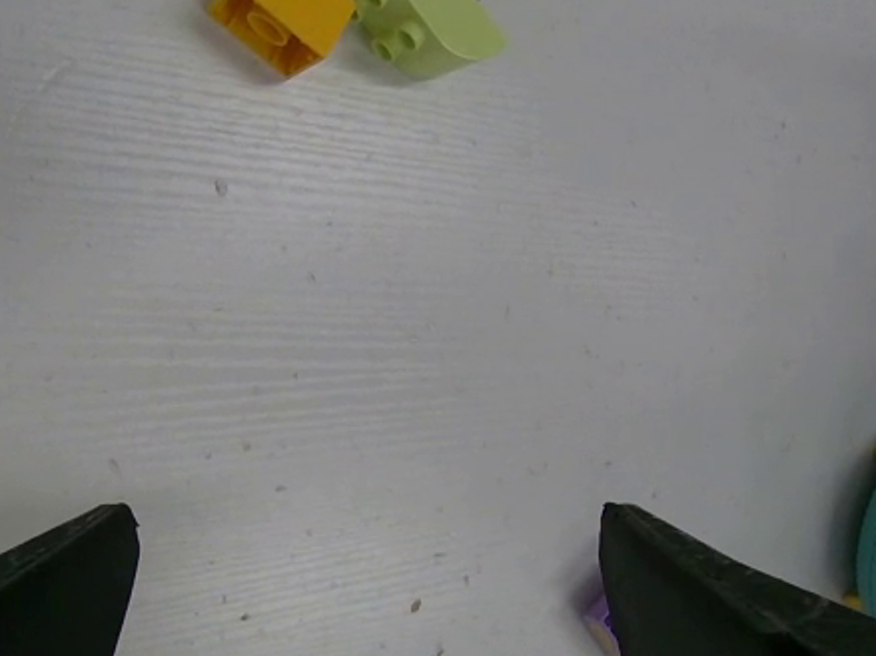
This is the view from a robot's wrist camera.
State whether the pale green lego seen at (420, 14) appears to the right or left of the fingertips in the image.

Right.

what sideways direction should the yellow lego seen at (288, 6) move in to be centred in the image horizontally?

Right.

